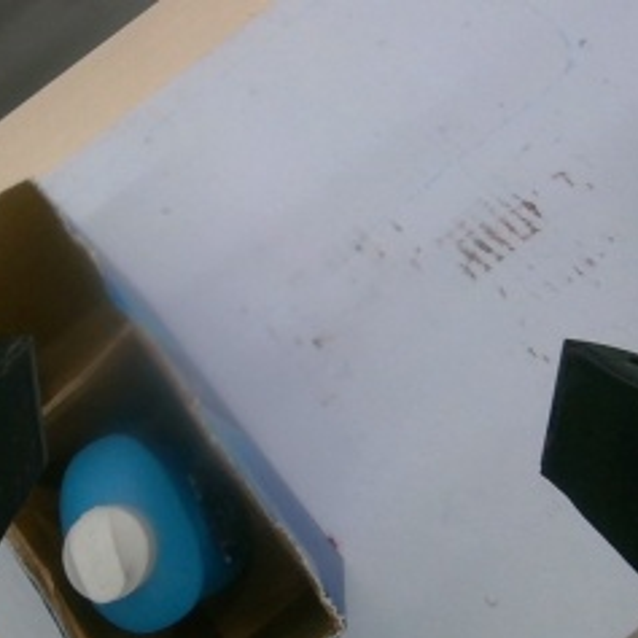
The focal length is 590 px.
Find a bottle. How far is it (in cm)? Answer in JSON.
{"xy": [135, 526], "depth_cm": 21.0}
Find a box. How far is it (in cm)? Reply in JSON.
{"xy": [14, 270], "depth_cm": 33.2}
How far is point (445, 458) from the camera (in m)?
0.378
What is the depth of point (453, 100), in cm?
43.6
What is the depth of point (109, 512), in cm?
21.1
